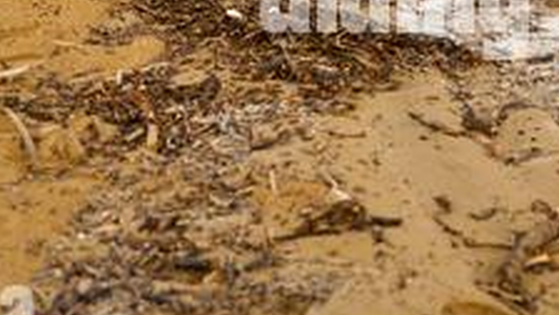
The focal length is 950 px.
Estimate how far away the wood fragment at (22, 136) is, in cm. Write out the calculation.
Edges: (7, 106), (37, 166)
True size ≈ 31.4 cm
Size in the image = √((37 - 7)² + (166 - 106)²) = 67 px
Depth = focal length × true size / size in the image = 950 × 31.4 / 67 = 445.2 cm
